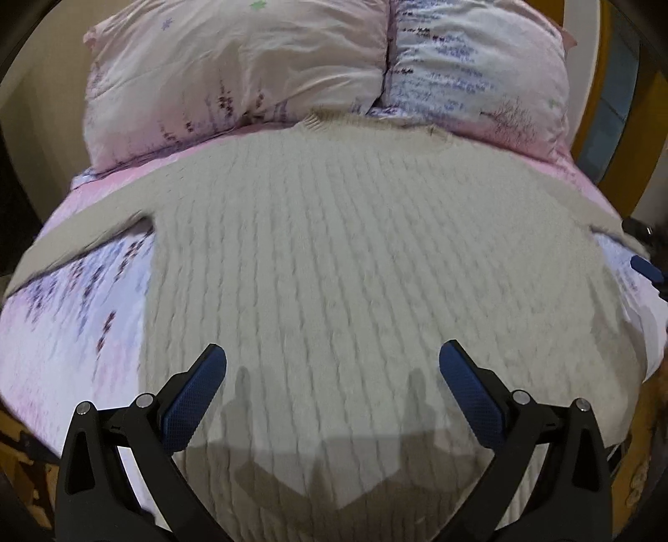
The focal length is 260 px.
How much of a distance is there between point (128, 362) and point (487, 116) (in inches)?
20.79

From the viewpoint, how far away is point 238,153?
0.270 meters

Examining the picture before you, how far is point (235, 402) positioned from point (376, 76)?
42.3 centimetres

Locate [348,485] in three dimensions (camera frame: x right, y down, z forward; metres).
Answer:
(0.007, 0.099, 0.088)

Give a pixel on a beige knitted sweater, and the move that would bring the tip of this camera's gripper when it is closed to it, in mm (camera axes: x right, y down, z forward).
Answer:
[334,250], offset (1, -49, 45)

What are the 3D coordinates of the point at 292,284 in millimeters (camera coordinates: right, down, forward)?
(-25, 8, 156)

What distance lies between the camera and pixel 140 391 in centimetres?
10.6

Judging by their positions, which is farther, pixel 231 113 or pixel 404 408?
pixel 231 113

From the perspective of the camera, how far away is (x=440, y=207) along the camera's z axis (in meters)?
0.212

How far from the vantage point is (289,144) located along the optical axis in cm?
27.9

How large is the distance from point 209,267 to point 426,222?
0.558 feet

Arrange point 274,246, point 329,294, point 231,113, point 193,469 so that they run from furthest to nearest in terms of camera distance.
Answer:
point 231,113 > point 274,246 > point 329,294 > point 193,469

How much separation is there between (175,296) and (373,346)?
130 millimetres

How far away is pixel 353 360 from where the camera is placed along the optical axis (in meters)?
0.128

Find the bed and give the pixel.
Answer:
(84, 325)

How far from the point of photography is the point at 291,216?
0.196 meters

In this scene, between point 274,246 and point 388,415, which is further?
point 274,246

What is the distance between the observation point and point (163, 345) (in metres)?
0.127

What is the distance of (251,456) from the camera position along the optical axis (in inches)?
3.76
